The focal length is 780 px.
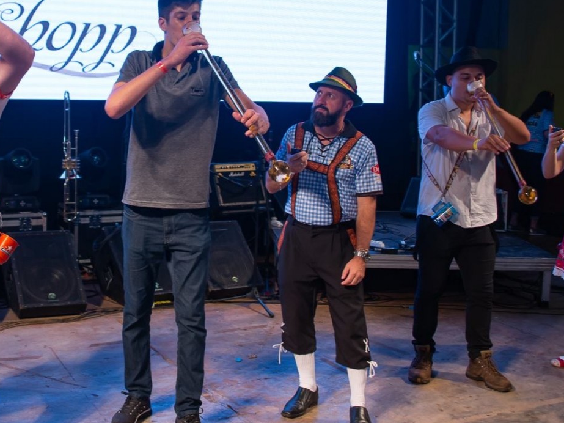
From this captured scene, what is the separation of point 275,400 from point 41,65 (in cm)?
336

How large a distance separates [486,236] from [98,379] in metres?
2.23

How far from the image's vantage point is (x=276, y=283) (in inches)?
259

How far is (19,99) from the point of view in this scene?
6105 mm

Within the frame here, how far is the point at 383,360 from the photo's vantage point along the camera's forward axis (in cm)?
489

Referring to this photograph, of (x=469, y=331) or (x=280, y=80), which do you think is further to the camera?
(x=280, y=80)

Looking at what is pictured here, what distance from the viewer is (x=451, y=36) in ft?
27.3

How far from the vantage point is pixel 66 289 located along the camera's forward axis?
215 inches

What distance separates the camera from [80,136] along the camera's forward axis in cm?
676

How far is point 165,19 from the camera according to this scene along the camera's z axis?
129 inches

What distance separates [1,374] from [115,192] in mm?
2891

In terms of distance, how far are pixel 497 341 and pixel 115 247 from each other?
2785 millimetres

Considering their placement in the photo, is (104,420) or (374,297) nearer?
(104,420)

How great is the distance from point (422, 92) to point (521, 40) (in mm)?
4012

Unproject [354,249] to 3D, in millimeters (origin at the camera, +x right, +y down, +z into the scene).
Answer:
(321, 167, 3662)

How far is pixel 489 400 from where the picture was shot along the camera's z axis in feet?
14.1

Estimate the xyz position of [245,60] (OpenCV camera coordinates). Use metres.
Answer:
(-0.32, -1.32, 6.75)

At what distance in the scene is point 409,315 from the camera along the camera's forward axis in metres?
5.99

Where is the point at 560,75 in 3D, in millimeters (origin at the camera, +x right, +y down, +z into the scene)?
(3807, -1897, 11263)

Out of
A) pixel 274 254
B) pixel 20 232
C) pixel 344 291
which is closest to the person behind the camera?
pixel 344 291

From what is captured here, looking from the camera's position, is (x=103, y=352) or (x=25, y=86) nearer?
(x=103, y=352)

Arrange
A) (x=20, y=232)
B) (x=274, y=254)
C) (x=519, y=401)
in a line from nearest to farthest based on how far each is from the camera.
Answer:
1. (x=519, y=401)
2. (x=20, y=232)
3. (x=274, y=254)

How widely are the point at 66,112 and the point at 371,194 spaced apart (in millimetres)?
3182
